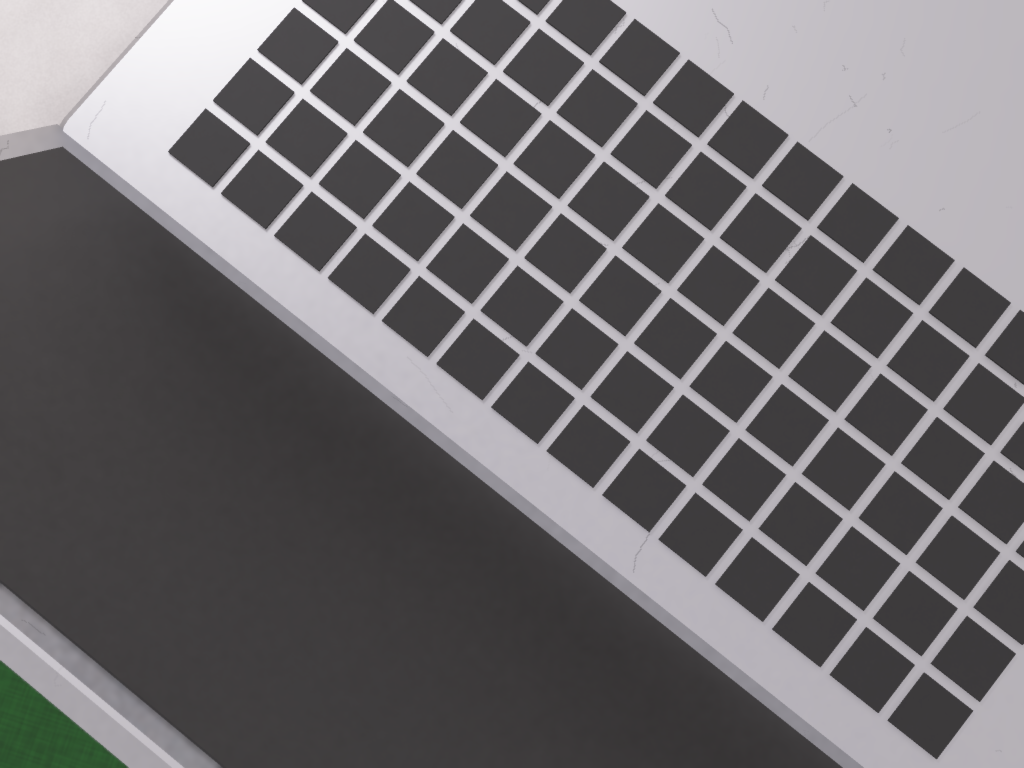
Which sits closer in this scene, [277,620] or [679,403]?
[277,620]

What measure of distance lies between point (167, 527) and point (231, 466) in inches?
1.59

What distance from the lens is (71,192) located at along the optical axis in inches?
22.49

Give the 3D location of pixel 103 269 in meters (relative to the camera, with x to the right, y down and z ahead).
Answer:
(-0.102, -0.029, 0.546)

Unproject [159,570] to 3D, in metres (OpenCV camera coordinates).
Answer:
(-0.072, 0.038, 0.448)

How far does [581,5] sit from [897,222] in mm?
106

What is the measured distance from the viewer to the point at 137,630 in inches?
16.79

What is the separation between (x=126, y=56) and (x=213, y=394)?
5.05 inches

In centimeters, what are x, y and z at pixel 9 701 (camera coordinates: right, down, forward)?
(-30.7, 19.4, 133.5)

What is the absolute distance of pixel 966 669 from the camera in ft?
1.88

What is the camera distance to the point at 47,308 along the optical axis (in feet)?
1.68

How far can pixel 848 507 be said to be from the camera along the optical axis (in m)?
0.58

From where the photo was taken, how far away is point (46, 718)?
1.33 metres

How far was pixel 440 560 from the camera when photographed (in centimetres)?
52.4

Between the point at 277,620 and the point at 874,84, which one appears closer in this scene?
the point at 277,620

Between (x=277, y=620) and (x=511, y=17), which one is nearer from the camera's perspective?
(x=277, y=620)

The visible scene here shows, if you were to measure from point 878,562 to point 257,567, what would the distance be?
18.6cm

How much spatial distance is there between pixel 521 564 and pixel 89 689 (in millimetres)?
166

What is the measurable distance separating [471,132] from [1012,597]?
19.2 cm

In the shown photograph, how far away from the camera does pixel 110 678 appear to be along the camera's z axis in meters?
0.41

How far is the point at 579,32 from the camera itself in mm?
608
